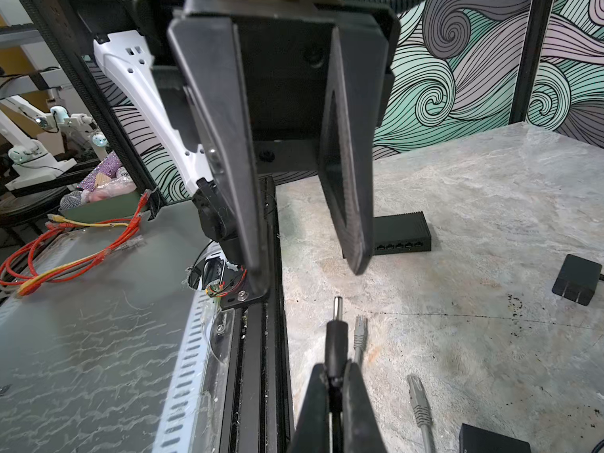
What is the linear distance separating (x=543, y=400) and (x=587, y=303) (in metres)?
0.135

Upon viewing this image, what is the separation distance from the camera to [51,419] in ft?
1.146

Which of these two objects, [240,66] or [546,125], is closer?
[240,66]

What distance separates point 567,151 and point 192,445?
2.647 ft

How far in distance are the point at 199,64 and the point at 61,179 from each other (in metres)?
1.312

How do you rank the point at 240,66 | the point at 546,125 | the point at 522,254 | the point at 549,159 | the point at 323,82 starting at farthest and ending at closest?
the point at 546,125, the point at 549,159, the point at 522,254, the point at 323,82, the point at 240,66

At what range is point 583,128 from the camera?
21.47 inches

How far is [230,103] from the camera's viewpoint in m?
0.082

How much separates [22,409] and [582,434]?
595 millimetres

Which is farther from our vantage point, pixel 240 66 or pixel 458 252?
pixel 458 252

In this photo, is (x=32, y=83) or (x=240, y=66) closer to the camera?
(x=240, y=66)

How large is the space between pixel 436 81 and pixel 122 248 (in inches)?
32.55

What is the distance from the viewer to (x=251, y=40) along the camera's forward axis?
3.82 inches

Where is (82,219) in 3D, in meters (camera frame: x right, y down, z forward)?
(-0.521, -0.017, 0.720)

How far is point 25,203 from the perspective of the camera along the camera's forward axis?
4.319 ft

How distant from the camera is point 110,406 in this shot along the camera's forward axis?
340mm

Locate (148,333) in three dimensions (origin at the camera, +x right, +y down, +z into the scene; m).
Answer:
(-0.213, 0.142, 0.411)

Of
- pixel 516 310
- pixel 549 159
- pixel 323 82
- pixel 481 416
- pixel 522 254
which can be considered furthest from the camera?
pixel 549 159

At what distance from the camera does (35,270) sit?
62.7 centimetres

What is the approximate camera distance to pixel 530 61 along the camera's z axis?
62.5cm

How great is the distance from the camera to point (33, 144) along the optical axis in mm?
1088

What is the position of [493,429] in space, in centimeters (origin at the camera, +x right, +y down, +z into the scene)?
(17.1, 17.1, 22.0)

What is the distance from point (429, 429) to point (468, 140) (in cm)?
65.7
